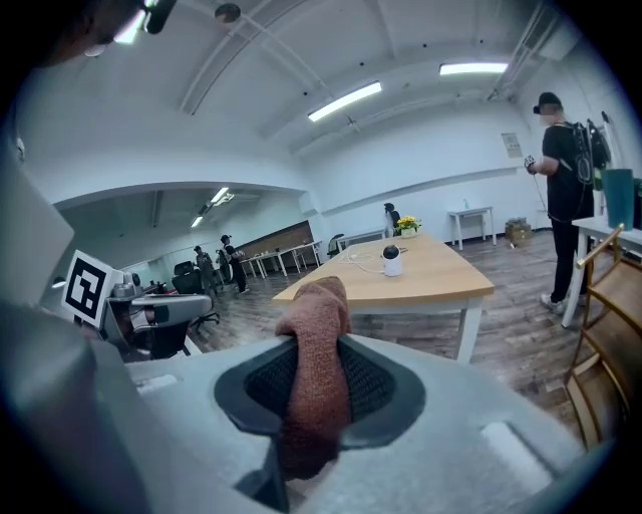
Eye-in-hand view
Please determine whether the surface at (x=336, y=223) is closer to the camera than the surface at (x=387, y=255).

no

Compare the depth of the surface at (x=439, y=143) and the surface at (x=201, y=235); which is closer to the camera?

the surface at (x=439, y=143)

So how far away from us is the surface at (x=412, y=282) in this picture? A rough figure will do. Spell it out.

forty-four centimetres

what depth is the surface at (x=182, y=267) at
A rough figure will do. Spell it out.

one hundred eighty-two centimetres

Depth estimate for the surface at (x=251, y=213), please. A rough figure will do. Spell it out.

five hundred five centimetres

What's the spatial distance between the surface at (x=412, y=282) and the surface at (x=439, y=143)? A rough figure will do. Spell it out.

three hundred sixty-seven centimetres

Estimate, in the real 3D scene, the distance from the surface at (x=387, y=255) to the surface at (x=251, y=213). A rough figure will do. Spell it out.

five hundred fifty-five centimetres

